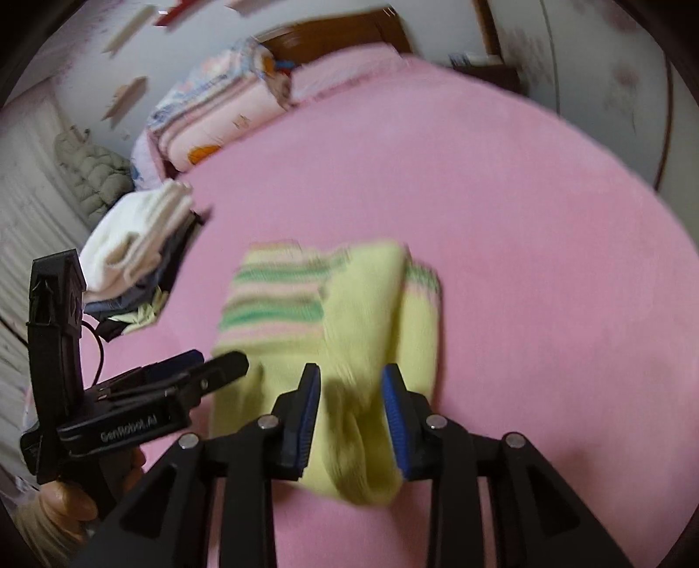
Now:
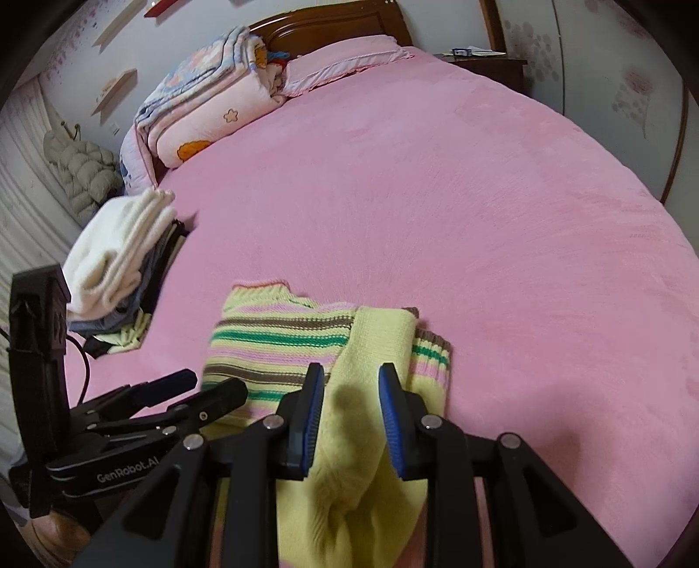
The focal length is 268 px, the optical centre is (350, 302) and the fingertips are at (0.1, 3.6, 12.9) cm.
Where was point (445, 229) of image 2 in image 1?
[441, 206]
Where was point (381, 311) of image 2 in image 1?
[375, 246]
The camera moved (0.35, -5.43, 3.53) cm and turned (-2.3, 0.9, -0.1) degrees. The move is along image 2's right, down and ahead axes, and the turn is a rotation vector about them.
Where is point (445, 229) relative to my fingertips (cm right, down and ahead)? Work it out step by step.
Same point in image 1: (441, 206)
Lens distortion: too large to triangulate
Estimated depth ≈ 23.9 cm
Right of the camera ≈ 9.2 cm
Down from the camera ≈ -7.0 cm
Offset = (right, down, depth) - fingertips = (9.2, -7.0, 23.9) - (0.1, 3.6, 12.9) = (9.1, -10.6, 11.0) cm
Between the fingers? no
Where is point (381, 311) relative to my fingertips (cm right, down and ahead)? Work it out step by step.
Same point in image 1: (375, 246)
Lens distortion: small
Corrected for the turn = (375, 246) rotated by (2.3, -0.9, 0.1) degrees = (371, 235)
Disparity in y = 235 - 311 = -76 px
Pixels from centre = 235 - 302 = -67 px
Depth = (focal length * move down - pixels from centre * move ahead) / disparity = (268 * (-5.43) - (-67) * 3.53) / (-76) = (-1455.24 - (-236.51)) / (-76) = -1218.73 / (-76) = 16.0 cm
Right of the camera = (x - centre x) * depth / focal length = (381 - 350) * 16.0 / 268 = 1.9 cm
Down from the camera = (y - centre y) * depth / focal length = (311 - 302) * 16.0 / 268 = 0.5 cm
Offset = (right, down, depth) - fingertips = (1.9, 0.5, 16.0) - (0.1, 3.6, 12.9) = (1.8, -3.1, 3.1) cm
Between the fingers? no
